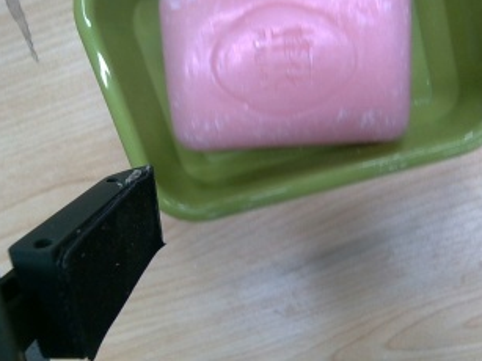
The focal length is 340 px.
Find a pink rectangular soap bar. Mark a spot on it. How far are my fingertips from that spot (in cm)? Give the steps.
Where the fingertips would meet: pixel (321, 178), depth ≈ 11.2 cm
Pink rectangular soap bar: pixel (288, 61), depth ≈ 10.0 cm
Ahead = object depth − fingertip depth = 10.0 − 11.2 = -1.2 cm
Right of the fingertips ≈ -1.1 cm
Down from the fingertips ≈ -3.5 cm
Straight-line distance = √(ahead² + right² + down²) = √((-1.2)² + (-1.1)² + (-3.5)²) = 3.9 cm
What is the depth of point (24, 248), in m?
0.056
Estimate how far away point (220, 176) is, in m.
0.133
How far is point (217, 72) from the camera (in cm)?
10.2
